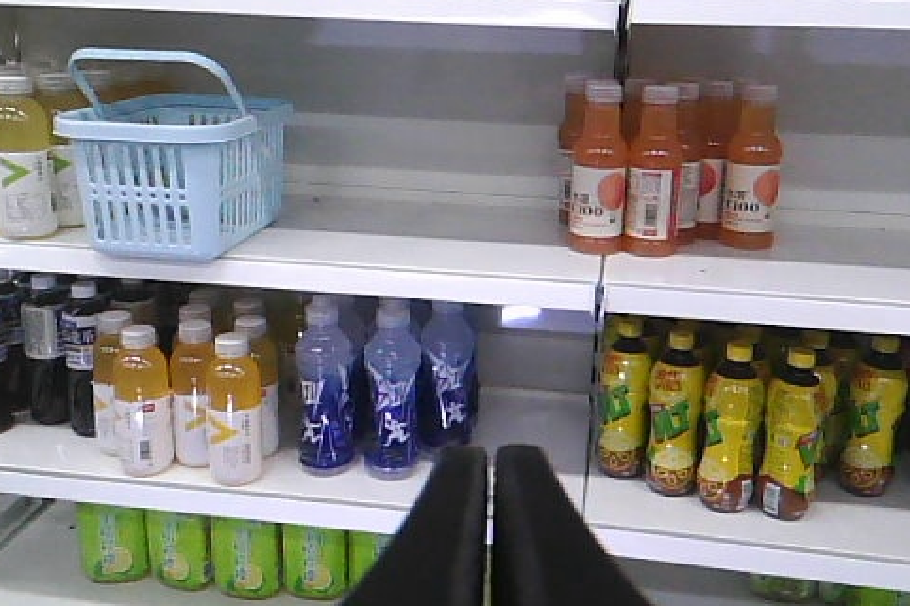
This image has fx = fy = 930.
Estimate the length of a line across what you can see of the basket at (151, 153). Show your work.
True size ≈ 25.2 cm
Edges: (72, 147), (281, 164)
Size in pixels = √((281 - 72)² + (164 - 147)²) = 210 px
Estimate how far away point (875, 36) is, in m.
1.198
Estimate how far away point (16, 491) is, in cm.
117.5
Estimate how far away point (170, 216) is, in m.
1.011
